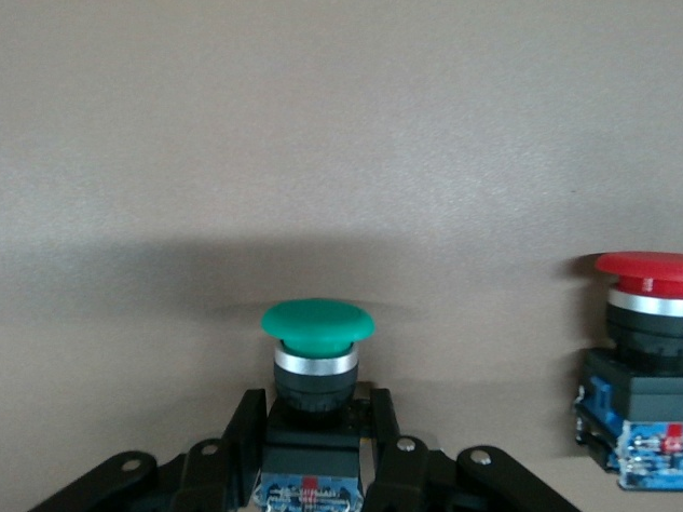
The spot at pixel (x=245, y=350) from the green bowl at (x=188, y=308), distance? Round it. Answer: not in view
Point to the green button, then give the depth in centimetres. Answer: (x=317, y=323), 13 centimeters
